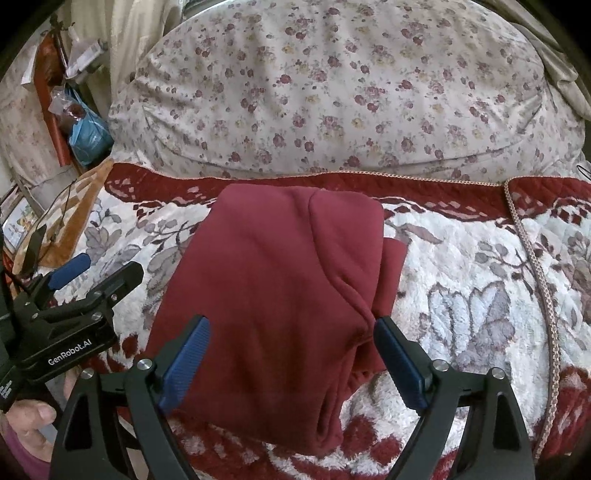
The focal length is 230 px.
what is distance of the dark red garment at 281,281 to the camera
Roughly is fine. 17 cm
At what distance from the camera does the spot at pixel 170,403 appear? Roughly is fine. 6 cm
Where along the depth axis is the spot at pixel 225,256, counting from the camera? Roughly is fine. 20 cm
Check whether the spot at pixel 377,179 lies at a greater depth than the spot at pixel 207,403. yes
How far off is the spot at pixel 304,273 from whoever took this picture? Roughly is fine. 17 cm
